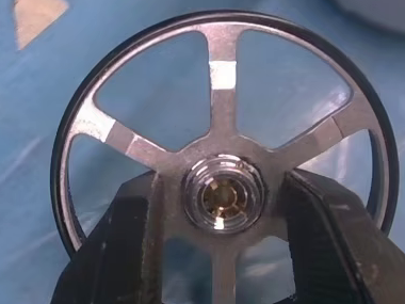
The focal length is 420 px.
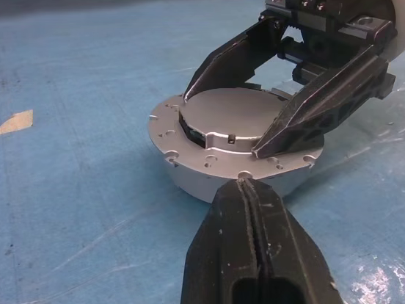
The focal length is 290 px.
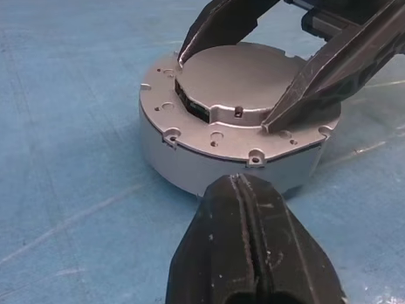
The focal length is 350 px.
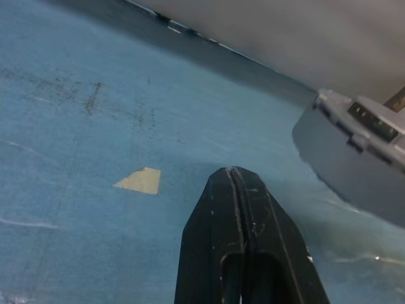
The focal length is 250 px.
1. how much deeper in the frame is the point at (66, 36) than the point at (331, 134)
approx. 7.4 inches
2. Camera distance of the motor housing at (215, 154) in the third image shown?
approx. 5.2 inches
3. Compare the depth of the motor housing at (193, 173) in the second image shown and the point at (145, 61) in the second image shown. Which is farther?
the point at (145, 61) in the second image shown
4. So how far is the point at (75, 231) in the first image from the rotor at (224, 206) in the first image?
approx. 1.4 inches
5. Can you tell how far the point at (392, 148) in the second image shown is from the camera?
approx. 8.3 inches
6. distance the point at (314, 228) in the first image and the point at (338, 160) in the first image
approx. 3.3 inches
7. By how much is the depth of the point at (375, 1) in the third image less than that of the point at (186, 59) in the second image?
6.8 inches
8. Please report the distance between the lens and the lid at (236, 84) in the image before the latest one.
approx. 6.1 inches
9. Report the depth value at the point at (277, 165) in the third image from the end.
approx. 5.0 inches
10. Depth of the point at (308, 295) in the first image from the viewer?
approx. 3.1 inches
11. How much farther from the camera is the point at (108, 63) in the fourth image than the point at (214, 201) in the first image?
8.2 inches
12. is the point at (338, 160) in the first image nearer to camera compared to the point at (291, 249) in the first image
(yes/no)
no
